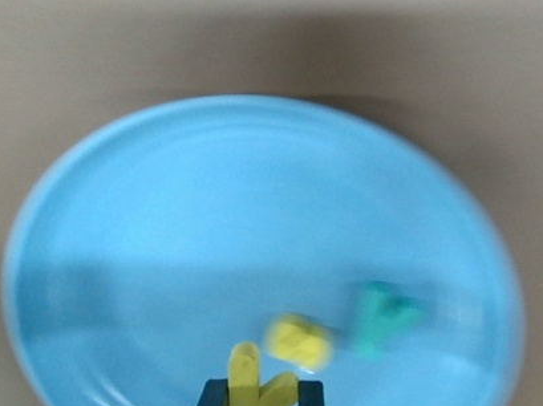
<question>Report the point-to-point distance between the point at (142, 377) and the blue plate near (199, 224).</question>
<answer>Approx. 3.2 in.</answer>
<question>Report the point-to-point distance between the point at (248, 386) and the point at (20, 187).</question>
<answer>Approx. 5.0 in.</answer>
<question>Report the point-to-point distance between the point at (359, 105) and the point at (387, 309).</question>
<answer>Approx. 3.3 in.</answer>
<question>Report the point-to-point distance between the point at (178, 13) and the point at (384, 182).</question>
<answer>Approx. 3.6 in.</answer>
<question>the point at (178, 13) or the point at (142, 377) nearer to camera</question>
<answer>The point at (178, 13).</answer>
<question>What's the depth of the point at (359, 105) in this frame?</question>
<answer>Approx. 7.3 in.</answer>
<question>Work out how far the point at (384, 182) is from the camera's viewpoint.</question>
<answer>Approx. 7.1 in.</answer>
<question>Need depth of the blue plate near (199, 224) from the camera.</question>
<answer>Approx. 8.0 in.</answer>
